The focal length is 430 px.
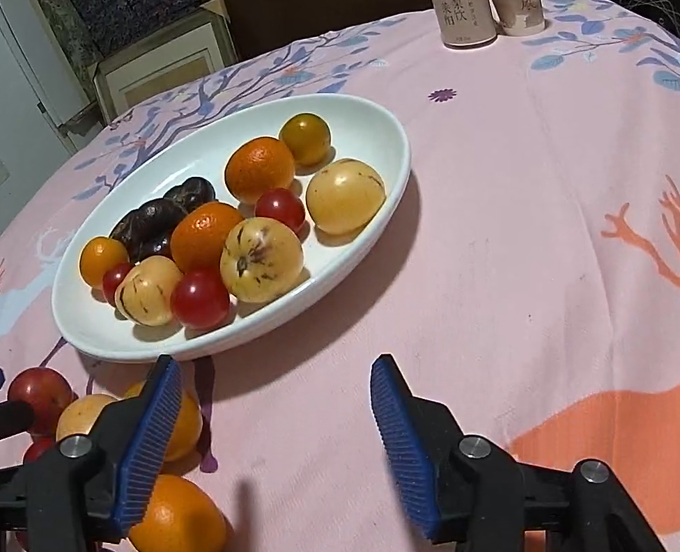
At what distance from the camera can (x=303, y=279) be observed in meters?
0.22

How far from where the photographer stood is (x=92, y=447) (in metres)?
0.07

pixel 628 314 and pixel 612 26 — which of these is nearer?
pixel 628 314

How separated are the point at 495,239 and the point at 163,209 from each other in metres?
0.20

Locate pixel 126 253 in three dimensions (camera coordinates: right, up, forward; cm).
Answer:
(-14.1, 1.5, 26.0)

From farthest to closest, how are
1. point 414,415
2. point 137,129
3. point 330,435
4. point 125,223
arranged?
point 137,129, point 125,223, point 330,435, point 414,415

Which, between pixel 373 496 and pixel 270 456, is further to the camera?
pixel 270 456

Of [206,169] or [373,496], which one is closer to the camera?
[373,496]

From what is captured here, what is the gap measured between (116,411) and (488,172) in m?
0.23

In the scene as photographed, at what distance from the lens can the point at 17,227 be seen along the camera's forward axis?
17.76 inches

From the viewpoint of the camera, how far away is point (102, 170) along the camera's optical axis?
495 millimetres

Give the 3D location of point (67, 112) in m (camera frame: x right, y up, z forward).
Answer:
(-1.051, 0.643, 1.343)

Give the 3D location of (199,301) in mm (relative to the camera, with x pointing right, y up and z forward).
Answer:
(-67, -13, 199)

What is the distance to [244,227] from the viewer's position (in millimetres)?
195

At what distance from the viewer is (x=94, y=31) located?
4.459 feet

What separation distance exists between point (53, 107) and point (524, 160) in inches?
66.05

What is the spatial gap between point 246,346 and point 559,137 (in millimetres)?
232

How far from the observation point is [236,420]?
0.590ft

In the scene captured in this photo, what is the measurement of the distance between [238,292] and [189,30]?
1.39m

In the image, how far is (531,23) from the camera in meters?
0.39

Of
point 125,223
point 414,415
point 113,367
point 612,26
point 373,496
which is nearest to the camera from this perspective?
point 414,415

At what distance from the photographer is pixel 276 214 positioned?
0.23 m

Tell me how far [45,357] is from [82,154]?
47.8 centimetres
